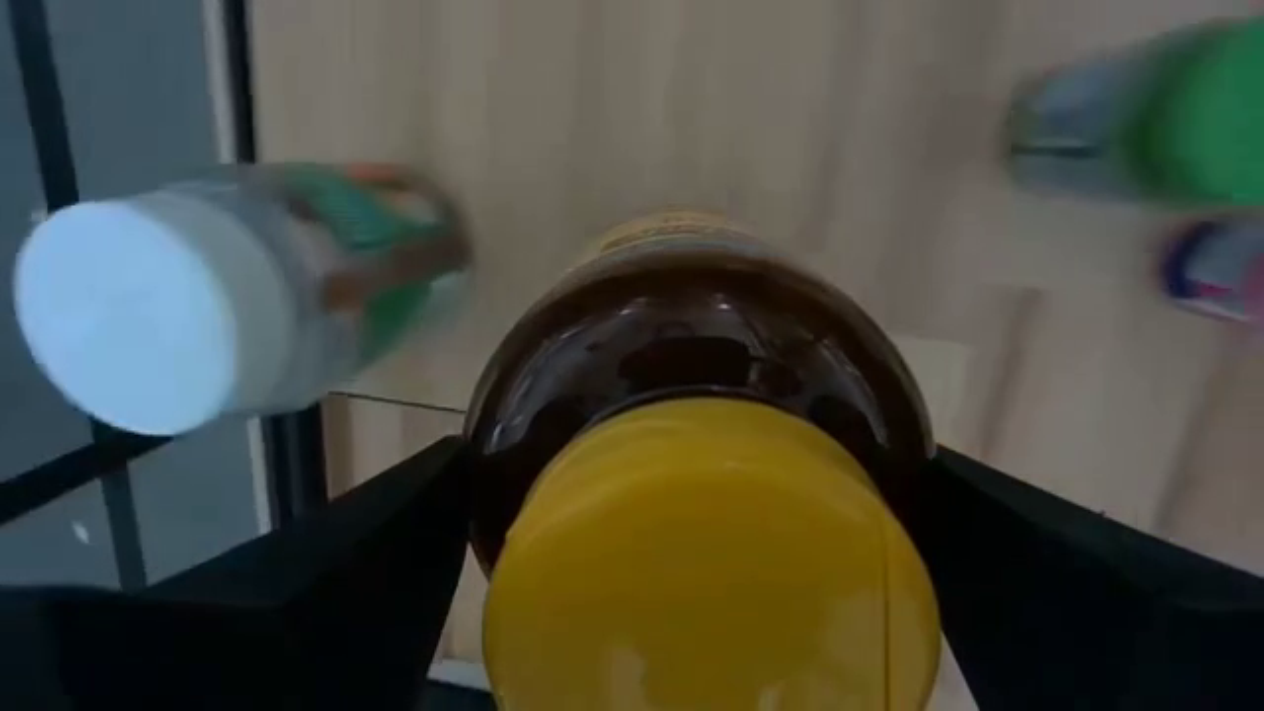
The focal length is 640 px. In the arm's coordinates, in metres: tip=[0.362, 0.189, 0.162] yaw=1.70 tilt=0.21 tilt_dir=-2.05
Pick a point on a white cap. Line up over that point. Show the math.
White cap: at (151, 289)
Going straight down, the gripper lands at: (695, 473)
Gap right in the picture ≈ -0.099 m
Gap up in the picture ≈ 0.030 m
Picture right, in the arm's axes = (cos(yaw), sin(yaw)) = (cos(1.70), sin(1.70)) = (-0.129, 0.992)
Picture up, in the arm's axes = (-sin(yaw), cos(yaw)) = (-0.992, -0.129)
Move = gap right * picture right + gap up * picture up = -0.099 * (-0.129, 0.992) + 0.030 * (-0.992, -0.129) = (-0.017, -0.102) m
New position = tip + move = (0.362, 0.189) + (-0.017, -0.102) = (0.345, 0.087) m
Length of the move = sqrt((-0.017)^2 + (-0.102)^2) = 0.103 m
Lined up already (within 0.02 m)? 0.103 >= 0.02, so no
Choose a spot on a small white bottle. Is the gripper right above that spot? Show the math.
Small white bottle: at (218, 293)
Going straight down, the gripper lands at: (695, 473)
Gap right in the picture ≈ -0.094 m
Gap up in the picture ≈ 0.028 m
Picture right, in the arm's axes = (cos(yaw), sin(yaw)) = (cos(1.70), sin(1.70)) = (-0.129, 0.992)
Picture up, in the arm's axes = (-sin(yaw), cos(yaw)) = (-0.992, -0.129)
Move = gap right * picture right + gap up * picture up = -0.094 * (-0.129, 0.992) + 0.028 * (-0.992, -0.129) = (-0.016, -0.097) m
New position = tip + move = (0.362, 0.189) + (-0.016, -0.097) = (0.346, 0.092) m
Length of the move = sqrt((-0.016)^2 + (-0.097)^2) = 0.098 m
Lined up (within 0.02 m)? 0.098 >= 0.02, so no
